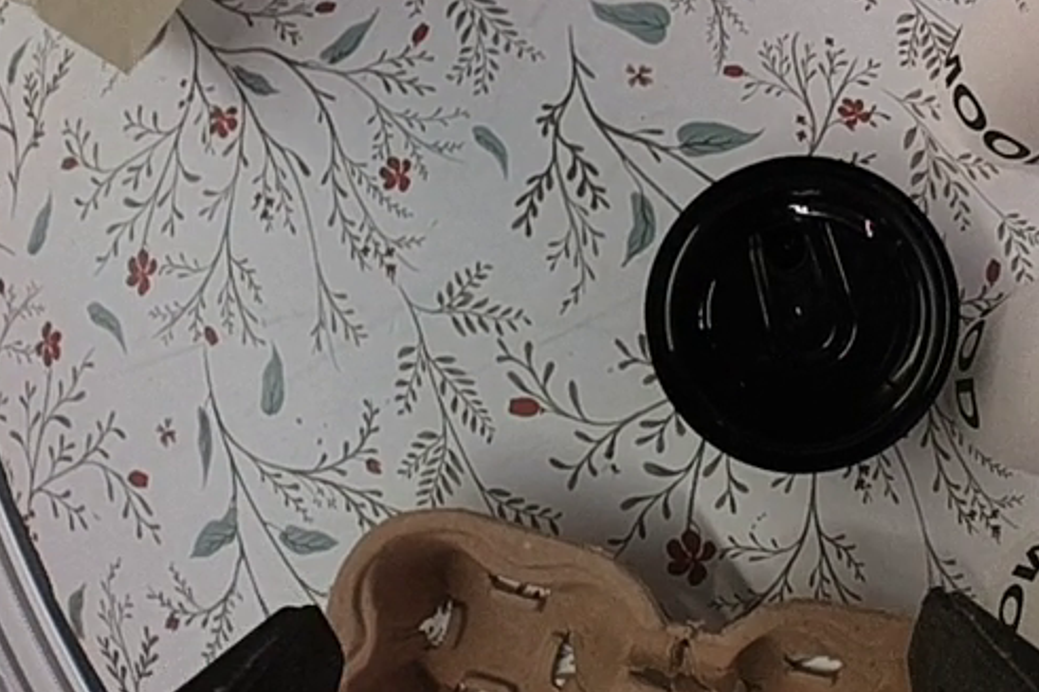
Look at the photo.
Check whether the loose black lid at pixel (803, 305) measures more than 160 millimetres from side to side.
=> no
What is the distance between the brown pulp cup carrier at pixel (481, 646) and the loose black lid at pixel (803, 305), measured point to point? Tell me briefly.
=> It comes to 163 millimetres.
